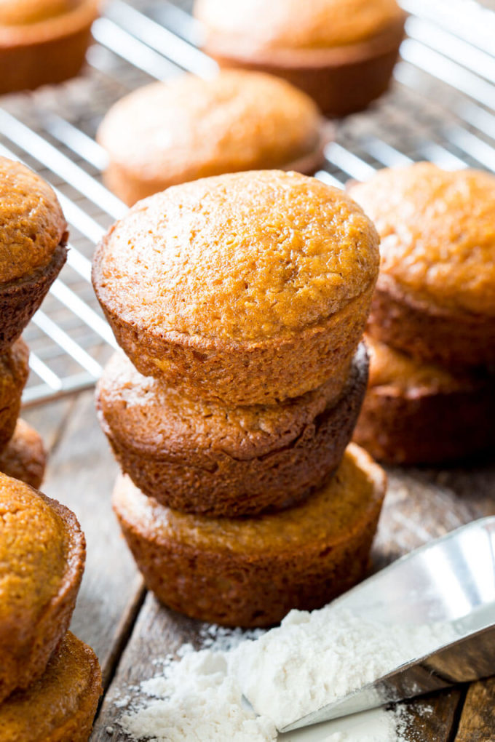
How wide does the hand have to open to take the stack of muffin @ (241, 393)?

roughly 6.5 cm

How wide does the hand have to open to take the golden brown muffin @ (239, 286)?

roughly 6.6 cm

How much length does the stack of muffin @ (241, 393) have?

Approximately 11.1 cm.

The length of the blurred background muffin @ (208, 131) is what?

Best guess, 8.0 cm.

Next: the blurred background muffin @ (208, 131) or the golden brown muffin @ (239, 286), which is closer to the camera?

It looks like the golden brown muffin is nearer.

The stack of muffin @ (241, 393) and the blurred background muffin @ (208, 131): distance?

Just about 18.6 cm.

